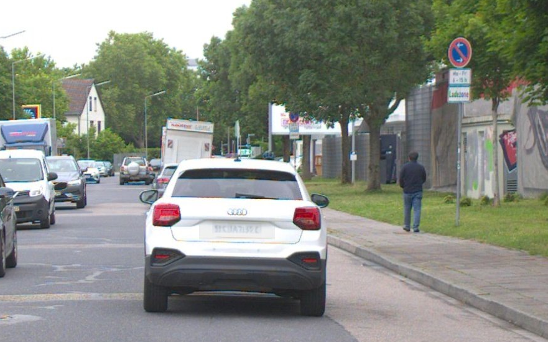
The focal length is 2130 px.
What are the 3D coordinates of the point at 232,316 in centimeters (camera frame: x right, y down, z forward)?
(-39, 137, 2011)

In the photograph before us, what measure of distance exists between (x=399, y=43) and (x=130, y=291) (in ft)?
166

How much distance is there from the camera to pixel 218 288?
19916 millimetres

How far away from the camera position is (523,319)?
21968mm

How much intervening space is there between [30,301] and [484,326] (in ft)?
16.6

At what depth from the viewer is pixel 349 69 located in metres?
74.4

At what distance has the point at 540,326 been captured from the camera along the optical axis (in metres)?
20.9

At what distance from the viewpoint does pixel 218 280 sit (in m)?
19.9

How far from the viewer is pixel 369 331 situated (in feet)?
63.5

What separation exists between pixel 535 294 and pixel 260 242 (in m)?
5.15

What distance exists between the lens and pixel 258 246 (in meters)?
19.8

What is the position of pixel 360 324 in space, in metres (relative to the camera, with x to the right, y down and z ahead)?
(0.81, 1.44, 20.14)

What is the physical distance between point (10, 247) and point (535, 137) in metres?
42.3

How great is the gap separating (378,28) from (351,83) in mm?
2536

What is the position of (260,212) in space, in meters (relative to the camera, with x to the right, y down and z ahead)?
(-0.12, 0.39, 19.76)

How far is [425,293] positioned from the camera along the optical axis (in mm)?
26038

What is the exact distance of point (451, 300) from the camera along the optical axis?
25.0m
